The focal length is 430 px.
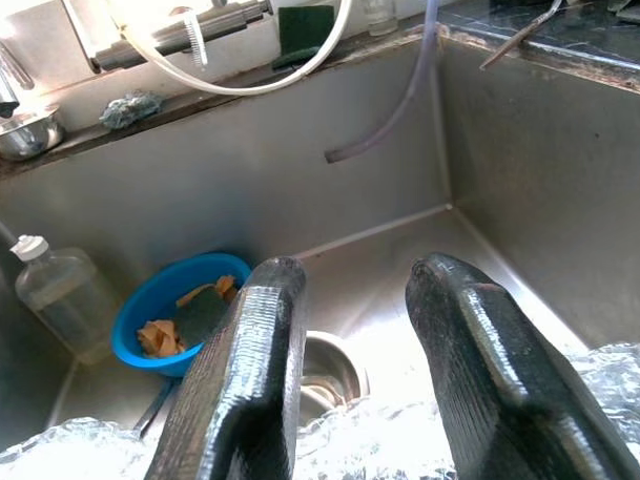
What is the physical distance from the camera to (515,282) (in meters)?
0.411

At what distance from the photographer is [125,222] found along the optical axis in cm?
48.2

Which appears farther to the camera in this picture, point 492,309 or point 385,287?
point 385,287

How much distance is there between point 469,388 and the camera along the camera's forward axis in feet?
0.218

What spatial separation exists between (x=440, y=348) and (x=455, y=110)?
0.403 metres

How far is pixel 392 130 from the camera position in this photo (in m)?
0.474

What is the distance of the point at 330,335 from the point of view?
38.1cm

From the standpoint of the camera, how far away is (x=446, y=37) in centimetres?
40.0

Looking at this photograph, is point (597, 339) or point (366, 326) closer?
point (597, 339)

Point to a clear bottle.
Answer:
(55, 293)

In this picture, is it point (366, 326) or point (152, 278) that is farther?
point (152, 278)

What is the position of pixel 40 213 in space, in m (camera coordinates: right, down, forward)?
(-0.305, -0.029, 0.457)

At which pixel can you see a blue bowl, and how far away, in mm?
(168, 312), 498 mm

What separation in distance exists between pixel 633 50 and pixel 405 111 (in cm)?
25.2

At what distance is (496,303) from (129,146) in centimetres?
45.0

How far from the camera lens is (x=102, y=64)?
404 mm

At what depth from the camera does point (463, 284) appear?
0.246 ft

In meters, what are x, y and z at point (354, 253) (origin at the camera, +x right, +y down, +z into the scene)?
(0.043, 0.017, 0.520)

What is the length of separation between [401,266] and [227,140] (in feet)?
0.789
